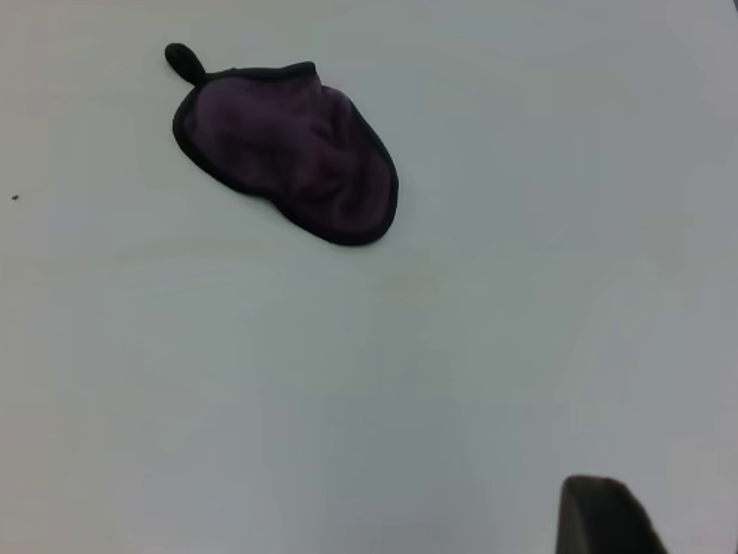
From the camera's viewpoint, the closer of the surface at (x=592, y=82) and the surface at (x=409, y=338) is the surface at (x=409, y=338).
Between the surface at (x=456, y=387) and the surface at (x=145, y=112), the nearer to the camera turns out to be the surface at (x=456, y=387).
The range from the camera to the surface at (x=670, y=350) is 560 mm.
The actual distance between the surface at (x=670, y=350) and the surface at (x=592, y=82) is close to 222 mm.
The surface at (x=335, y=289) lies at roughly 559 mm from the camera.
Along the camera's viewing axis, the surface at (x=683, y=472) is 518 mm out.
